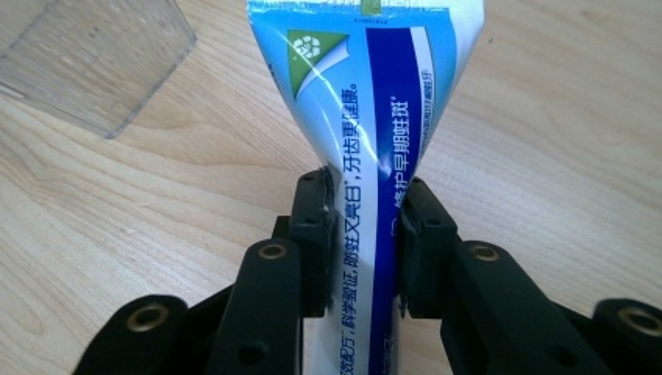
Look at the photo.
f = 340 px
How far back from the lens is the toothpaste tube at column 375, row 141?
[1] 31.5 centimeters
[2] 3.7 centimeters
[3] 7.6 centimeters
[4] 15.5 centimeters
[3] 7.6 centimeters
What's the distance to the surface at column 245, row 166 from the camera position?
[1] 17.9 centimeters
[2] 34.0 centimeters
[1] 17.9 centimeters
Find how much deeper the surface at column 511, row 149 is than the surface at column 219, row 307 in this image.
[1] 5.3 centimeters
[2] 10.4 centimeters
[2] 10.4 centimeters
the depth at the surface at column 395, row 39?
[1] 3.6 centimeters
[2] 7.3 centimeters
[2] 7.3 centimeters
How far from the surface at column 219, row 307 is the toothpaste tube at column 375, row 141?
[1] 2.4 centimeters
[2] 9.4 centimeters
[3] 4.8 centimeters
[3] 4.8 centimeters
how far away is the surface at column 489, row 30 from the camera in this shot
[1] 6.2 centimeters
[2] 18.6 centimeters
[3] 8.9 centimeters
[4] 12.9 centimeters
[2] 18.6 centimeters
